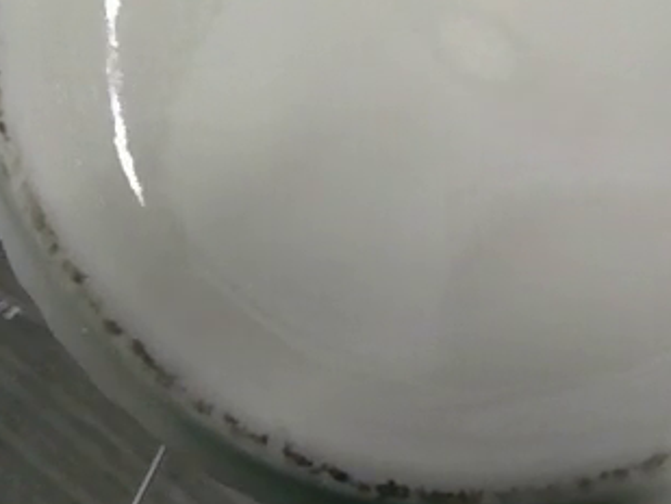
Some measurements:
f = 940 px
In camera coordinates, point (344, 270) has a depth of 8.4 centimeters.
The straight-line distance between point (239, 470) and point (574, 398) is 2.9 centimeters.
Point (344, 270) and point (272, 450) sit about 1.7 centimeters from each other.
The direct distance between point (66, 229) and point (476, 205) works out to 3.4 centimeters.
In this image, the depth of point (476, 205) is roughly 8.2 centimeters.
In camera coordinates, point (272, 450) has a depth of 7.8 centimeters.
